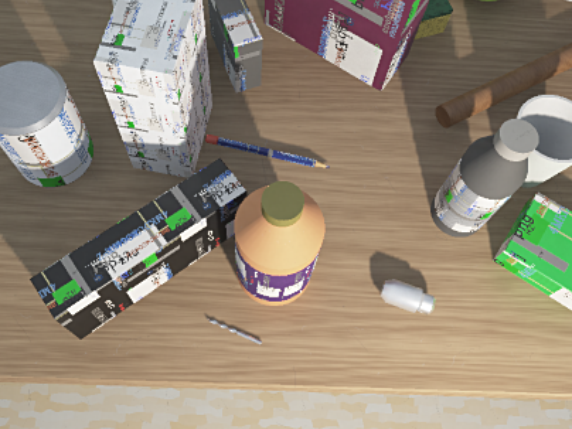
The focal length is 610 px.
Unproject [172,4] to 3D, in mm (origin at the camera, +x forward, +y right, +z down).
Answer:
(465, -88, -162)

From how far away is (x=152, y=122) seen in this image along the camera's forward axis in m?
0.511

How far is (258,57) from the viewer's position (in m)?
0.600

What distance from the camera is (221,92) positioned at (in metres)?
0.643

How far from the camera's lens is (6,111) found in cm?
49.6

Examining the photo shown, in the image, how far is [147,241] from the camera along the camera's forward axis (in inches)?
19.32

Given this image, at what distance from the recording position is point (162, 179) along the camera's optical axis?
0.601 m

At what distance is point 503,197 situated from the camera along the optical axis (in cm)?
51.0

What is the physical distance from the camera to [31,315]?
1.787 ft

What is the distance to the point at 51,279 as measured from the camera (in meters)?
0.475
